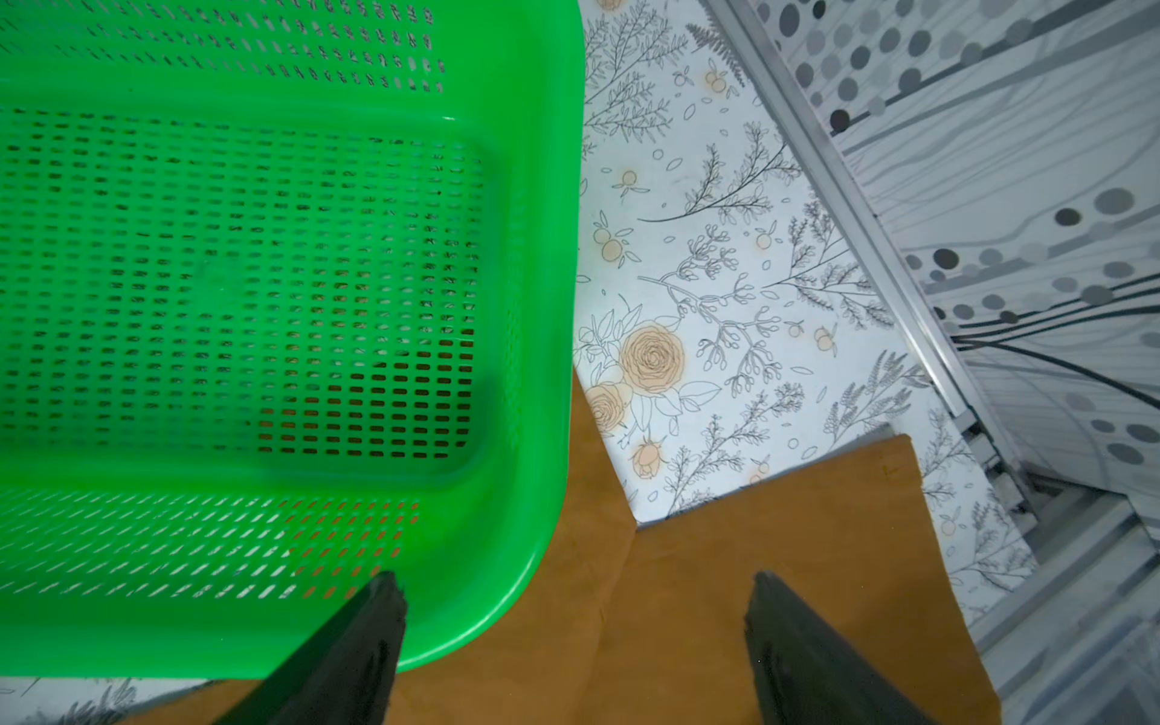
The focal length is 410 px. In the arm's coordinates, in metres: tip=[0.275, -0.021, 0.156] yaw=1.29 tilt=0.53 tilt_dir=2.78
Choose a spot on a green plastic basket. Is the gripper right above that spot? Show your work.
Green plastic basket: at (287, 194)
Spot straight below the gripper: (563, 473)
Error right in the image ≈ -0.159 m
Error up in the image ≈ 0.149 m
Image right, in the arm's axes = (cos(yaw), sin(yaw)) = (cos(1.29), sin(1.29)) = (0.277, 0.961)
Image up, in the arm's axes = (-sin(yaw), cos(yaw)) = (-0.961, 0.277)
Move = error right × image right + error up × image up = -0.159 × (0.277, 0.961) + 0.149 × (-0.961, 0.277) = (-0.187, -0.112) m
Goal = tip + move = (0.275, -0.021) + (-0.187, -0.112) = (0.088, -0.133) m
Length of the move = √((-0.187)² + (-0.112)²) = 0.218 m
Lined up (within 0.02 m)? 0.218 ≥ 0.02, so no
